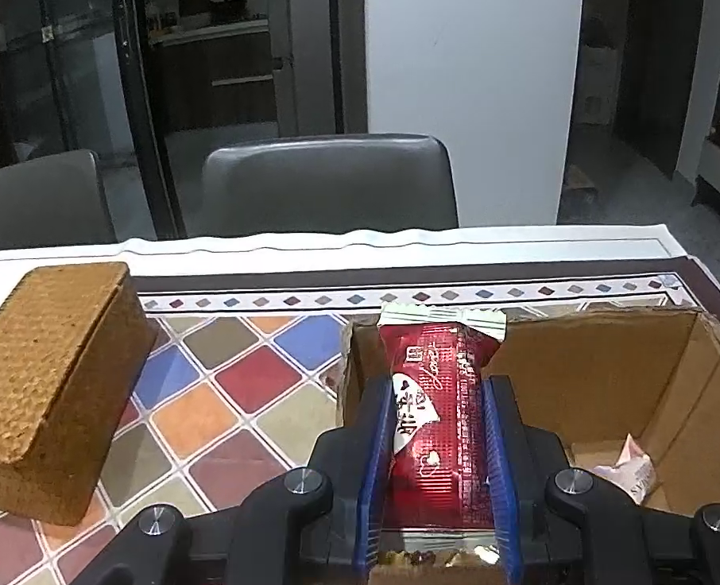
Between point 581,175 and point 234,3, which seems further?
point 234,3

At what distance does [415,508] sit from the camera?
10.0 centimetres

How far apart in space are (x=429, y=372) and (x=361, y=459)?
32mm

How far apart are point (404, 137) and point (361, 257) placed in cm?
19.5

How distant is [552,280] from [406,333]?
47.2 centimetres

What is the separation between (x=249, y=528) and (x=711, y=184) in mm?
2567

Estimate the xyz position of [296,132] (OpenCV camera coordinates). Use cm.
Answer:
(-22.3, -53.1, 157.5)

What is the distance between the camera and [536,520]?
0.069m

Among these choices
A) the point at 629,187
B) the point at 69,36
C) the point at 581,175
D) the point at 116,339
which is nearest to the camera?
the point at 116,339

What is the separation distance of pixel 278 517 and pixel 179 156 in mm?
3199

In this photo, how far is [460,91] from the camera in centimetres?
123.2

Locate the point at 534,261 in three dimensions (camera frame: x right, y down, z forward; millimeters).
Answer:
(215, -38, 578)

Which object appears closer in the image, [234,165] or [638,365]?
[638,365]

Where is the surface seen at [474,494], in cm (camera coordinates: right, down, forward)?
(2.4, 4.5, 9.8)

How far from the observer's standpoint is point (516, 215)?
4.770ft

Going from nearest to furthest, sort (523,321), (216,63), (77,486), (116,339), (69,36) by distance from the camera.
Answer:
1. (523,321)
2. (77,486)
3. (116,339)
4. (69,36)
5. (216,63)

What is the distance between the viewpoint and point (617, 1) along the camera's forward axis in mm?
2626

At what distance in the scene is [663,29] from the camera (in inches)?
87.18

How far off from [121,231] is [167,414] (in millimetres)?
1504

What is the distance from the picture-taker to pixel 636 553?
0.178ft

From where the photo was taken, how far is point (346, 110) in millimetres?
1296

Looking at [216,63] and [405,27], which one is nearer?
[405,27]

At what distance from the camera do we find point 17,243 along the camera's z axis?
763mm
